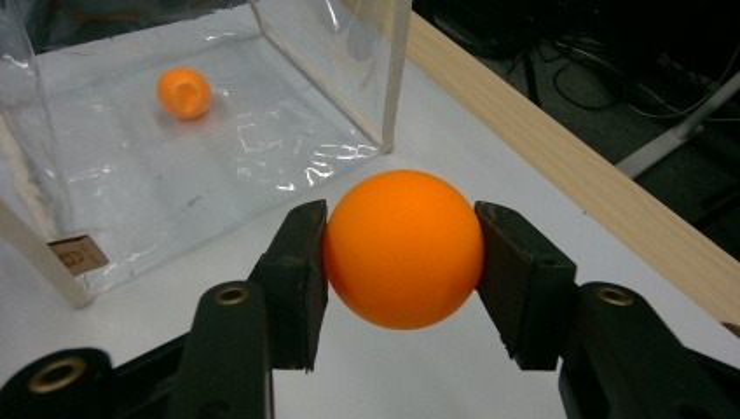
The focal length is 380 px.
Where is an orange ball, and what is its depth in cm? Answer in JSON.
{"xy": [402, 261], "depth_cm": 7.1}
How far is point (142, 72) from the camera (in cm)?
35.0
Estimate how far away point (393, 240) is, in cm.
7.2
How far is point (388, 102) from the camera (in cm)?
28.6
